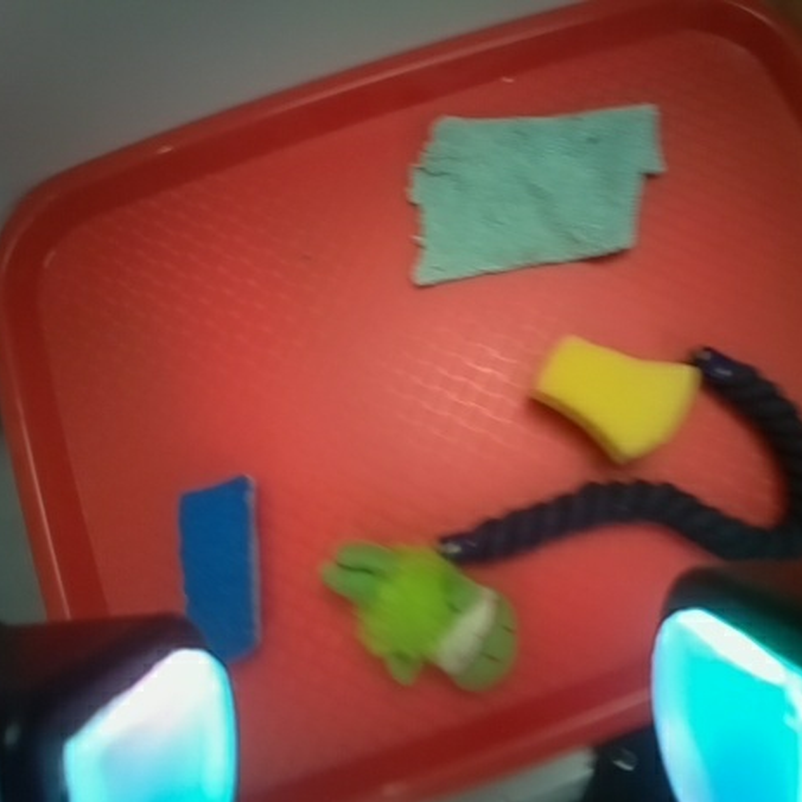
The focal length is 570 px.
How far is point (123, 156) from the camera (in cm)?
25.7
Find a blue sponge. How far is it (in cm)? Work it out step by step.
Pixel: (216, 517)
Endpoints: (215, 485), (225, 661)
Apparent span = √((225 - 215)² + (661 - 485)²) = 176 px
Physical span ≈ 7.0 cm
Depth = focal length × physical span / apparent span = 570 × 7.0 / 176 = 22.7 cm
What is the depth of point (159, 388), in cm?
25.4
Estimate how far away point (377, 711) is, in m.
0.23
